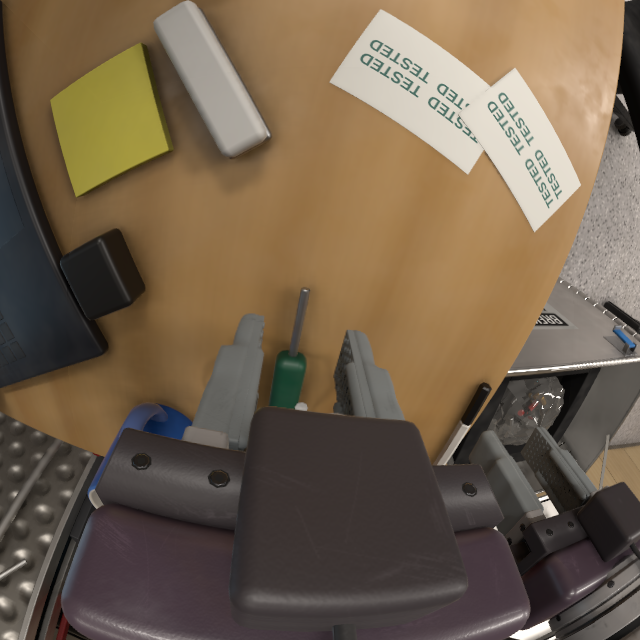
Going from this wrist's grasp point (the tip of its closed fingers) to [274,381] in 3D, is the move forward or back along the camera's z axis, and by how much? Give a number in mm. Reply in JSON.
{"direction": "forward", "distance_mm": 64}

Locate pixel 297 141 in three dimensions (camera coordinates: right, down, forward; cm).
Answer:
(-1.3, -10.1, 16.3)

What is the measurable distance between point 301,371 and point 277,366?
0.017 meters

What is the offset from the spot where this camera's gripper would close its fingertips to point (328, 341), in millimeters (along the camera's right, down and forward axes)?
(15, 2, 70)

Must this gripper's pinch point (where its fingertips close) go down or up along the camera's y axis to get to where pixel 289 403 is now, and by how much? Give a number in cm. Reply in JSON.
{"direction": "down", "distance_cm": 4.8}

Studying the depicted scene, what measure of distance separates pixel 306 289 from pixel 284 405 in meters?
0.089

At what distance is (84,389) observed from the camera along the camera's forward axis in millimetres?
246

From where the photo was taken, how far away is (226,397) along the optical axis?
0.095m

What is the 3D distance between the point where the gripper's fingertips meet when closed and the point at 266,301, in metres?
0.064

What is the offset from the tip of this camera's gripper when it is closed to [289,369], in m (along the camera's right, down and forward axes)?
(-0.011, 0.020, 0.056)

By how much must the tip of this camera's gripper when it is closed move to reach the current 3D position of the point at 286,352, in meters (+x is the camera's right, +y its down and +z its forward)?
(-0.014, 0.009, 0.063)

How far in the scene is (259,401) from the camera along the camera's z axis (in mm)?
253

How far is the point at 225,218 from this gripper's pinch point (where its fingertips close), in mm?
92

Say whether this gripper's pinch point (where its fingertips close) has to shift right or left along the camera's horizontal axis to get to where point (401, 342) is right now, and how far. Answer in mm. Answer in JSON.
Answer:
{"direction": "right", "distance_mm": 69}

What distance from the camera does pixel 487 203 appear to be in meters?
0.182

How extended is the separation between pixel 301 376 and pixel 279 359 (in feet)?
0.063

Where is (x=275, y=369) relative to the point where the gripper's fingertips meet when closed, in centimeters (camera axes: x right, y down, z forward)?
(-2.1, 2.1, 6.0)

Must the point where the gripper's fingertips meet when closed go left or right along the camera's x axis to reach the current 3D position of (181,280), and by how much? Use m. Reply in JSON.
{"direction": "left", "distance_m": 0.083}

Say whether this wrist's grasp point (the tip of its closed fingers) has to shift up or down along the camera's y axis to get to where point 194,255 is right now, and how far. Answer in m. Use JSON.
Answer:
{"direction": "up", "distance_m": 0.054}

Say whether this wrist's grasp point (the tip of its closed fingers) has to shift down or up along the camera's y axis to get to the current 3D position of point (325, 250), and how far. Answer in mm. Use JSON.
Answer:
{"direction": "up", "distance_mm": 56}
